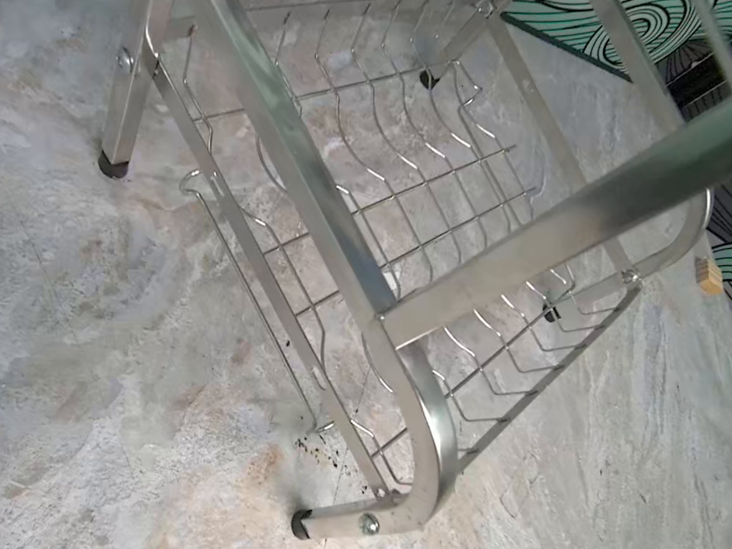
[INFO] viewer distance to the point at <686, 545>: 19.3 inches
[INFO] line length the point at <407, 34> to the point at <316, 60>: 4.8 inches
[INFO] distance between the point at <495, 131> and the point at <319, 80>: 7.9 inches
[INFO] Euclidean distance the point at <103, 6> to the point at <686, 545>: 24.8 inches
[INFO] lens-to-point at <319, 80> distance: 17.1 inches
